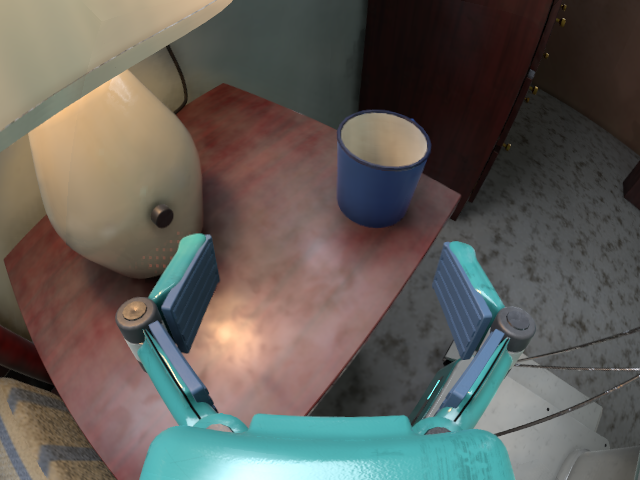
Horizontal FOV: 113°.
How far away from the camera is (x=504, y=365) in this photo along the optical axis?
0.08 m

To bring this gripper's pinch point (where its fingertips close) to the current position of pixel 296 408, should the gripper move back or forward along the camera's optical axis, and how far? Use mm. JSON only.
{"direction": "forward", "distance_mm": 93}

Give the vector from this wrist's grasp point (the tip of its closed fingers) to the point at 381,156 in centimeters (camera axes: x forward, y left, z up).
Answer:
(20.3, -6.4, 10.0)

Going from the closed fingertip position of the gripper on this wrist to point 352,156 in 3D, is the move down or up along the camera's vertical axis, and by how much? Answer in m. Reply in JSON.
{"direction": "up", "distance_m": 0.077}

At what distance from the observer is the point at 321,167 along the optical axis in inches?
14.58

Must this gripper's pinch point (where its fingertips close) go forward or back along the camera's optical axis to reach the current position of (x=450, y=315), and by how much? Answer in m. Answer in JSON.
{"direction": "back", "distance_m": 0.018}

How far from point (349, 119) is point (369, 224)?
0.10m

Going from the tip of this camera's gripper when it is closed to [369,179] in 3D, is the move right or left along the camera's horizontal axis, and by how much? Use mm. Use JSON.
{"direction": "right", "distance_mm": 38}

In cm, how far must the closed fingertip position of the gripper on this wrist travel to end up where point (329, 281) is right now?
15.7

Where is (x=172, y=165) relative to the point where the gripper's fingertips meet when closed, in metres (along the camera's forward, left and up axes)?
(0.083, 0.113, 0.064)

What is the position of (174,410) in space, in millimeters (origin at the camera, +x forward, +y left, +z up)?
(71, 39, -45)

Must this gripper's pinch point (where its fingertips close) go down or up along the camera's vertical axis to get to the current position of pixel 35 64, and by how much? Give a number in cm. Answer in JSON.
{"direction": "up", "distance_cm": 6.8}

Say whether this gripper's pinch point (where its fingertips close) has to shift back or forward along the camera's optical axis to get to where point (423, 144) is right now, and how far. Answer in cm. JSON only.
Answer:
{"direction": "forward", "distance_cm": 14.4}

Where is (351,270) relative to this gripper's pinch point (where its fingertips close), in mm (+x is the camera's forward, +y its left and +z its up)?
(161, -26, -19)

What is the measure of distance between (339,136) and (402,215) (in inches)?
4.25

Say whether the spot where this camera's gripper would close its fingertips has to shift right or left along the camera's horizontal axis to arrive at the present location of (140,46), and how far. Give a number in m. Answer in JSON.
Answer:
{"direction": "left", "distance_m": 0.071}

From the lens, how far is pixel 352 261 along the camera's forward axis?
30.2cm

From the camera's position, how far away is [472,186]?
0.92m

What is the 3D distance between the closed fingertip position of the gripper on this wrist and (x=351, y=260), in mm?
169

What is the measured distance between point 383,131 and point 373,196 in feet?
0.26
